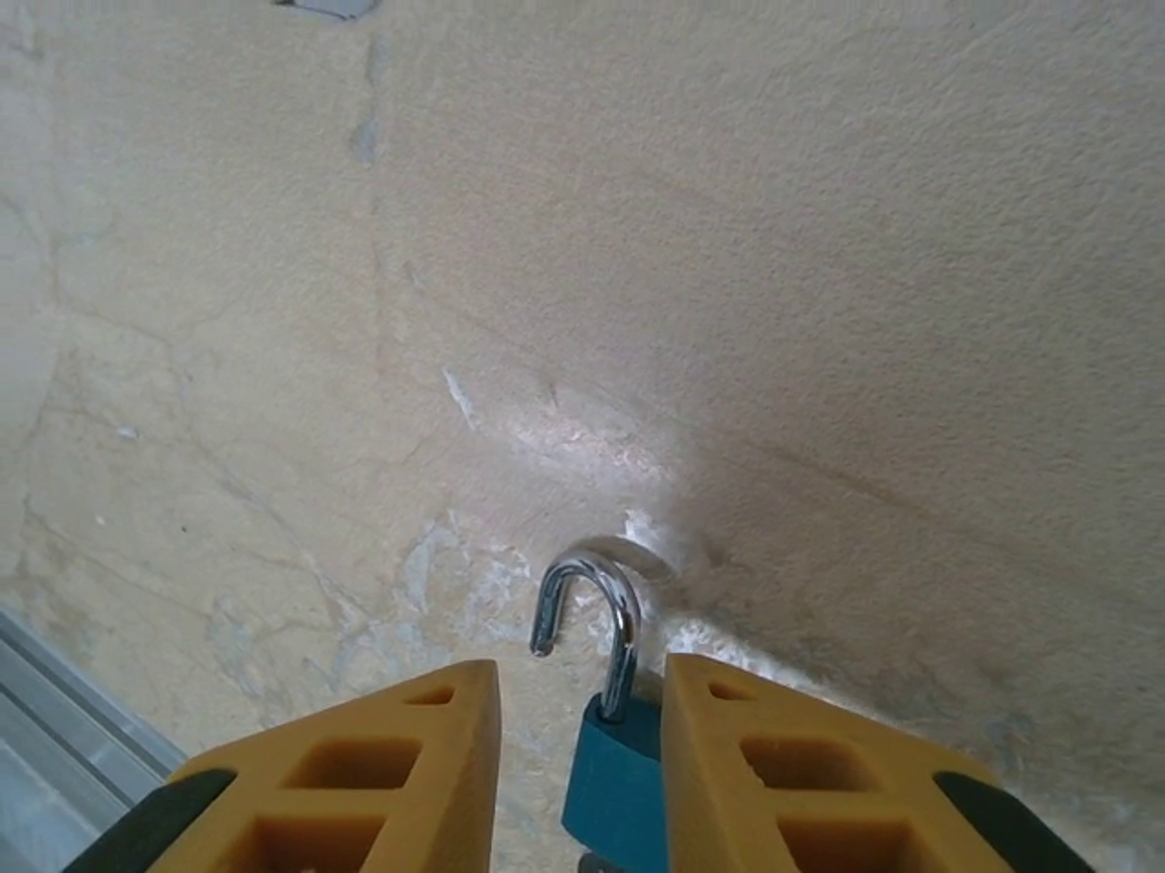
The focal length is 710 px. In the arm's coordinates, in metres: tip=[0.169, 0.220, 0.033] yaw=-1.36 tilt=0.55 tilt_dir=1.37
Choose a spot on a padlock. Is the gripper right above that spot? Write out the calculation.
Padlock: at (616, 779)
Going straight down, the gripper lands at: (658, 633)
Gap right in the picture ≈ -0.004 m
Gap up in the picture ≈ -0.025 m
Picture right, in the arm's axes = (cos(yaw), sin(yaw)) = (cos(-1.36), sin(-1.36)) = (0.209, -0.978)
Picture up, in the arm's axes = (-sin(yaw), cos(yaw)) = (0.978, 0.209)
Move = gap right × picture right + gap up × picture up = -0.004 × (0.209, -0.978) + (-0.025) × (0.978, 0.209) = (-0.025, -0.001) m
New position = tip + move = (0.169, 0.220) + (-0.025, -0.001) = (0.144, 0.219) m
Distance to move = √((-0.025)² + (-0.001)²) = 0.025 m
Lined up (within 0.02 m)? 0.025 ≥ 0.02, so no
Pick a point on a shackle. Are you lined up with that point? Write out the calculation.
Shackle: at (597, 610)
Going straight down, the gripper lands at: (658, 633)
Gap right in the picture ≈ -0.011 m
Gap up in the picture ≈ 0.000 m
Picture right, in the arm's axes = (cos(yaw), sin(yaw)) = (cos(-1.36), sin(-1.36)) = (0.209, -0.978)
Picture up, in the arm's axes = (-sin(yaw), cos(yaw)) = (0.978, 0.209)
Move = gap right × picture right + gap up × picture up = -0.011 × (0.209, -0.978) + 0.000 × (0.978, 0.209) = (-0.002, 0.011) m
New position = tip + move = (0.169, 0.220) + (-0.002, 0.011) = (0.167, 0.231) m
Distance to move = √((-0.002)² + 0.011²) = 0.011 m
Lined up (within 0.02 m)? 0.011 < 0.02, so yes
